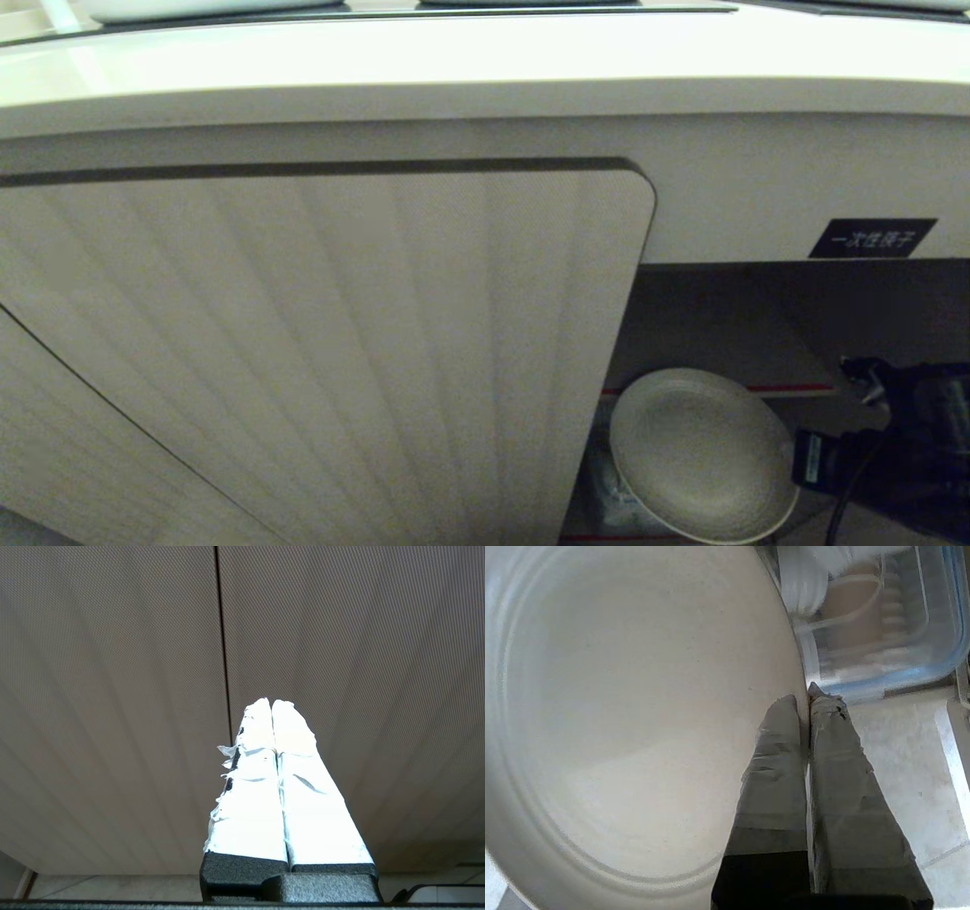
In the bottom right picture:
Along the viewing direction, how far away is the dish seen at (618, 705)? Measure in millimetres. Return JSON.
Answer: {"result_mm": 194}
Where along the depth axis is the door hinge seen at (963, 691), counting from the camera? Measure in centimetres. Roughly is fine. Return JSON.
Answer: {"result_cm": 42}
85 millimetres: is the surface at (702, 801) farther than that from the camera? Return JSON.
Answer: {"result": true}
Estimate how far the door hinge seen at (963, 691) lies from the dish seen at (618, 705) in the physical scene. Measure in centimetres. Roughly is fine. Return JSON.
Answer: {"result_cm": 40}
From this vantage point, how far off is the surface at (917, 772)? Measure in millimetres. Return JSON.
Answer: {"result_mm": 591}
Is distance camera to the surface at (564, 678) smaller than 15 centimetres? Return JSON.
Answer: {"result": false}
